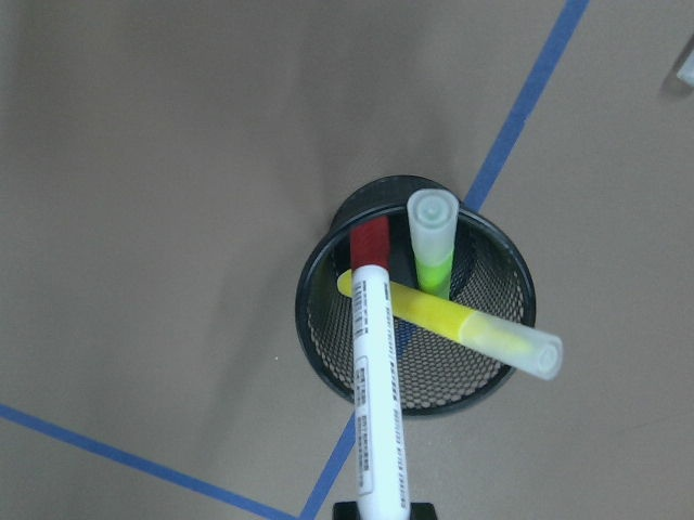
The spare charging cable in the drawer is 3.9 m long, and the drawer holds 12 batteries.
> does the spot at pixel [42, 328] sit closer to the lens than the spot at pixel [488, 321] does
No
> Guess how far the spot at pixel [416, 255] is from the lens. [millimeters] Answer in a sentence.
From the look of it, the spot at pixel [416, 255] is 200 mm from the camera.
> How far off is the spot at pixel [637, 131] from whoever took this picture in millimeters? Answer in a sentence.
From the lens, the spot at pixel [637, 131] is about 256 mm away.
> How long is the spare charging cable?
The spare charging cable is 3.9 m long.
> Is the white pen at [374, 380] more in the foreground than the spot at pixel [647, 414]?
Yes
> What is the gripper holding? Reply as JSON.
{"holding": "white marker with a red end"}
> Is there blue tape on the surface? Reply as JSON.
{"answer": "yes"}
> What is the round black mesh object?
It is a mesh pen cup.
